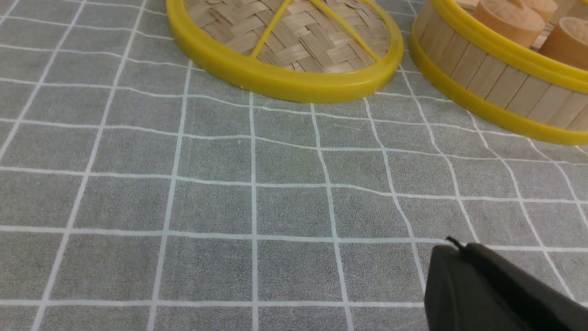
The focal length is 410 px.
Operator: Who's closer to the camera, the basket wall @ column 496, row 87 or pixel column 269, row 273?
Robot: Of the basket wall @ column 496, row 87 and pixel column 269, row 273, the one in front from the camera's view is pixel column 269, row 273.
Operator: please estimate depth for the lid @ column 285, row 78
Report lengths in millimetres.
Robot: The camera depth at the lid @ column 285, row 78 is 308 mm.
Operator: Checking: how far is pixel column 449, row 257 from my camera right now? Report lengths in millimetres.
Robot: From where the picture was taken, pixel column 449, row 257 is about 105 mm away.
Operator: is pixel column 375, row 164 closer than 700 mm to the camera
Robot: yes
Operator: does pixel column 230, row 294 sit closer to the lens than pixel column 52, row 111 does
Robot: yes
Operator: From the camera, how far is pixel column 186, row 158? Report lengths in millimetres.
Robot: Pixel column 186, row 158 appears at a camera distance of 256 mm.
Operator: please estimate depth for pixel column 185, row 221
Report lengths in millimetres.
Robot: The distance between the lens and pixel column 185, row 221 is 225 mm.
